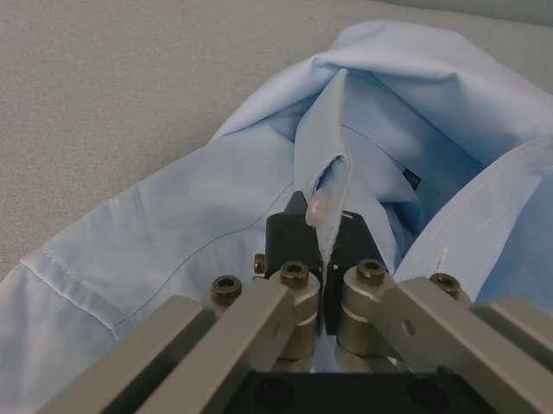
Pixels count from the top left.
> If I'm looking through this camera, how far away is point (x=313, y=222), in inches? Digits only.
6.3
